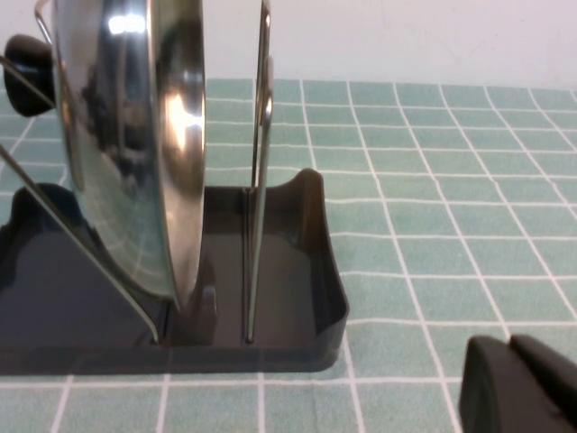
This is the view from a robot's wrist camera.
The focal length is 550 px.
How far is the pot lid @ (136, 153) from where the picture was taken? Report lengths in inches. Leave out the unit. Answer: 7.4
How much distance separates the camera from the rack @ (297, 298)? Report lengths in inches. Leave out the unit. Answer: 13.7
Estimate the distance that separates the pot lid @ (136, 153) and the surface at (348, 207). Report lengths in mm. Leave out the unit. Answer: 255
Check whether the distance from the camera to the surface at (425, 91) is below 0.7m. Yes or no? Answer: yes
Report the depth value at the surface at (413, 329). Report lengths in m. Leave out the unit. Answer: 0.339
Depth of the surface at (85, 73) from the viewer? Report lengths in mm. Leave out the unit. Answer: 175
